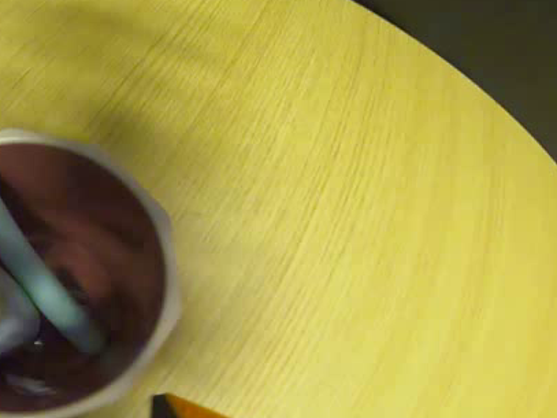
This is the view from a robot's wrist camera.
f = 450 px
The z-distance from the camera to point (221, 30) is 0.28 m.
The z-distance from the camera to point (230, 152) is 0.24 m.
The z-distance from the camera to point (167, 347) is 0.19 m.
